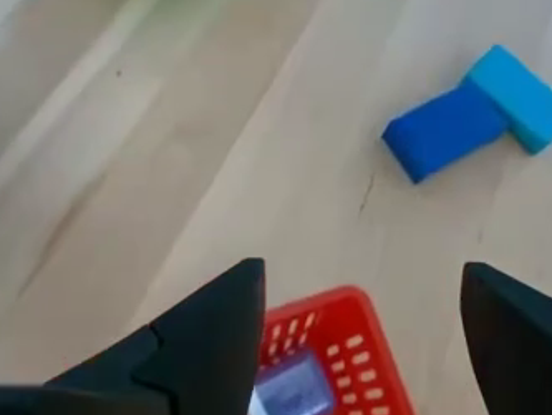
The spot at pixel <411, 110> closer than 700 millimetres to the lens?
yes
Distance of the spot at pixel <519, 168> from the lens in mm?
301 millimetres
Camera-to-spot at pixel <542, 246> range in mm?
285 millimetres
